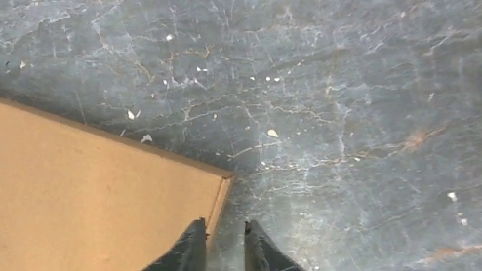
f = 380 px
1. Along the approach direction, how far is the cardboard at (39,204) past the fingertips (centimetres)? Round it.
9 cm
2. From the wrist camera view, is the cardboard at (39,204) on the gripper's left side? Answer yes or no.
Yes
